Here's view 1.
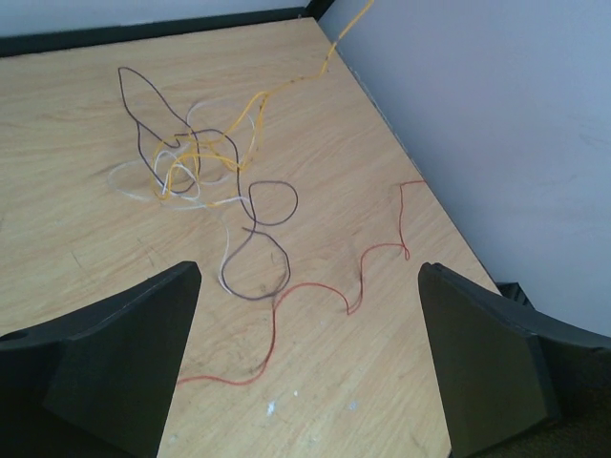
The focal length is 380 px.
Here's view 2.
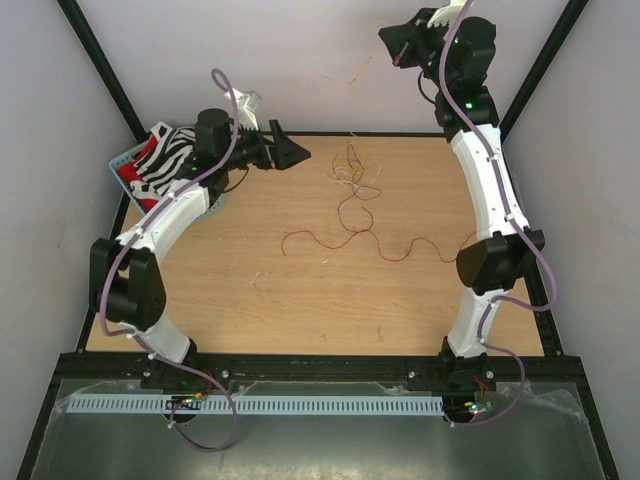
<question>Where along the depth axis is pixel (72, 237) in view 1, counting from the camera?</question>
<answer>Roughly 351 mm.</answer>
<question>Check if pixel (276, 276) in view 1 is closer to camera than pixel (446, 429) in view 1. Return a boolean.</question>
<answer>True</answer>
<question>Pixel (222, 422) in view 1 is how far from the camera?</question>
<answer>Roughly 369 mm.</answer>
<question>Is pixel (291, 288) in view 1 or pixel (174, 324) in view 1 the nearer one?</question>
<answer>Pixel (174, 324) in view 1.</answer>
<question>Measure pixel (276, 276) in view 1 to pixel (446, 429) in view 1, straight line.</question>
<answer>Roughly 344 mm.</answer>
